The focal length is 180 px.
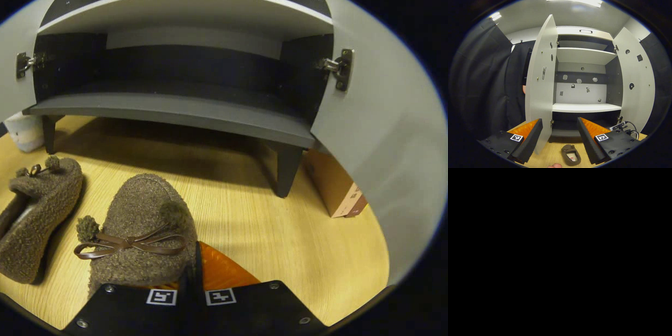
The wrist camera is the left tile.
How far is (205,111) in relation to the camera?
0.608 feet

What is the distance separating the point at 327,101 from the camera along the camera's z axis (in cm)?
16.9

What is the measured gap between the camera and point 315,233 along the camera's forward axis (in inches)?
9.02

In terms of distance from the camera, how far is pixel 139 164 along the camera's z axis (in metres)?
0.27

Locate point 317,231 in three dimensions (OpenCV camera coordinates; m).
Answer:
(0.154, 0.113, 0.232)

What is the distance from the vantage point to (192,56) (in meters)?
0.34

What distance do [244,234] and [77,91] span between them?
0.41m

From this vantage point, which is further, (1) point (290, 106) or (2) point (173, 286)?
(1) point (290, 106)

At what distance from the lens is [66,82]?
22.4cm

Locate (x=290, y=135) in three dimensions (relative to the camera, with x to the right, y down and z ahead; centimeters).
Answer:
(7.6, -4.0, 18.5)

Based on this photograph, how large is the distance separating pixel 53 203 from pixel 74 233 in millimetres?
52

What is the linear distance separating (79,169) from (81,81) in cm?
30.8

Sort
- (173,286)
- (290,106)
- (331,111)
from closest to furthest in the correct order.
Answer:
(173,286) → (331,111) → (290,106)

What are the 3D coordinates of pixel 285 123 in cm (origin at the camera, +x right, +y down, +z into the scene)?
(8.3, -6.3, 20.9)

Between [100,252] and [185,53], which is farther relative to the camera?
[185,53]

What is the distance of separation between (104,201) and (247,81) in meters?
0.43

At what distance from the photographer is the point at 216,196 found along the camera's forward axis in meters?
0.25

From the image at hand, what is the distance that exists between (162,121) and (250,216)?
0.596 feet

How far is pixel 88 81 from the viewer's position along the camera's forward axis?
0.30 m

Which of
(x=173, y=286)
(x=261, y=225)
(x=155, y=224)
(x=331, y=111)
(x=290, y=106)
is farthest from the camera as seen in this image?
(x=290, y=106)

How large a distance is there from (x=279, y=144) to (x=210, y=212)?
142mm

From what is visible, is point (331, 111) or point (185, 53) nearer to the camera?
point (331, 111)

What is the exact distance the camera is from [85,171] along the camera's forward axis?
220 mm
